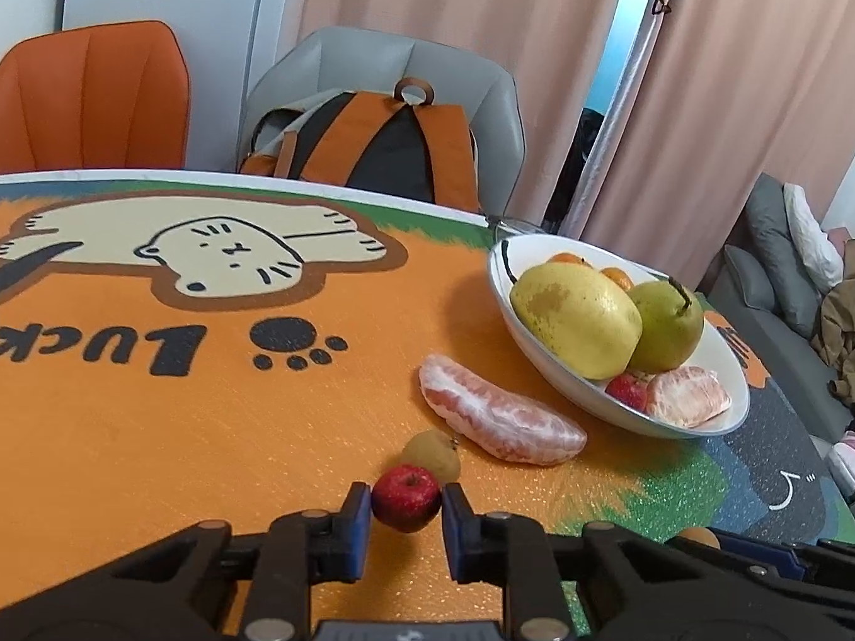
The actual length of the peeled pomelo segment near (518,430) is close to 9 centimetres.
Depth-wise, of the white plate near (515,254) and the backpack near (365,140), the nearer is the white plate.
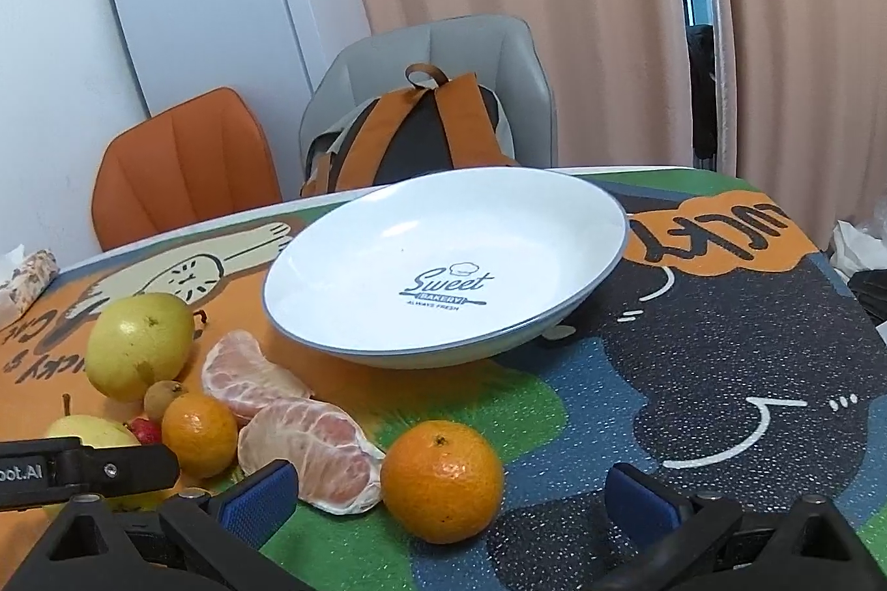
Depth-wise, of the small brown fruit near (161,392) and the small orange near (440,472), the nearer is the small orange.
